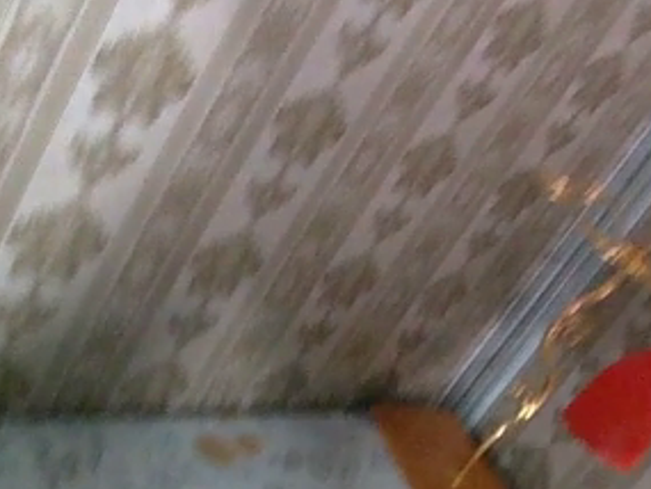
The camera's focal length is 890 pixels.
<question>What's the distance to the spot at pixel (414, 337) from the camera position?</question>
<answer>37.6 in.</answer>
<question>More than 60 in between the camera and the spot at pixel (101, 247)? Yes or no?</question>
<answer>No.</answer>
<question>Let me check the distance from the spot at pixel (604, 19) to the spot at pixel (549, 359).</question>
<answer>15.5 in.</answer>
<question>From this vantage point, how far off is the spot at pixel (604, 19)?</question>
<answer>30.5 in.</answer>
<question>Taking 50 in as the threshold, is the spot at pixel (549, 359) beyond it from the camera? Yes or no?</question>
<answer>No.</answer>
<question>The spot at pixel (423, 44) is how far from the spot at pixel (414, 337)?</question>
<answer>14.4 in.</answer>
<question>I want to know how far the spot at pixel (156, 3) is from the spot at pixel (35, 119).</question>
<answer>4.0 in.</answer>
